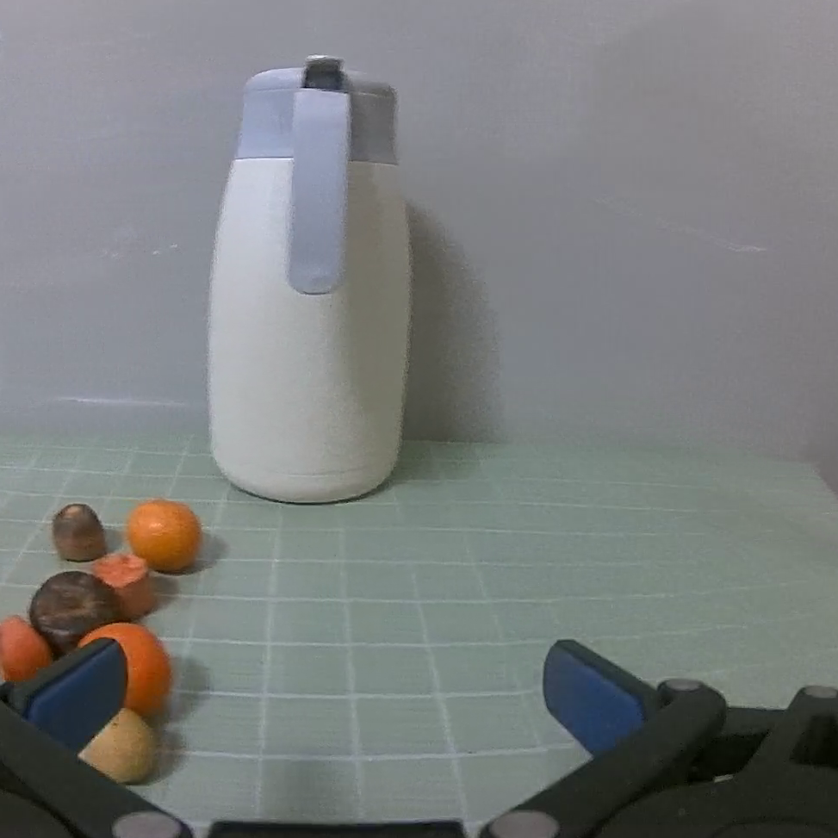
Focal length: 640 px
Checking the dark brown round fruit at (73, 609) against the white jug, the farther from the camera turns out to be the white jug.
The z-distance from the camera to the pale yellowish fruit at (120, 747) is 20.3 centimetres.
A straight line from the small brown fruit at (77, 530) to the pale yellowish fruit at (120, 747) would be 16.1 centimetres long.
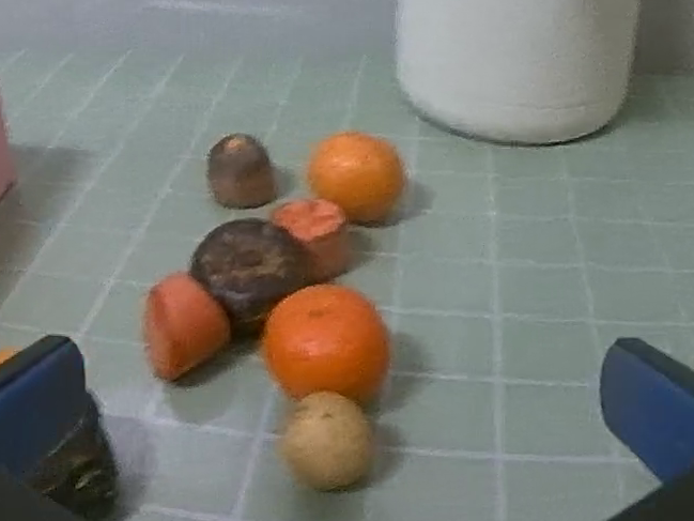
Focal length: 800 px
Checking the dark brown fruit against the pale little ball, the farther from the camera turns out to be the dark brown fruit.
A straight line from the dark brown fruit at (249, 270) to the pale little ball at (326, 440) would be 8.3 centimetres long.
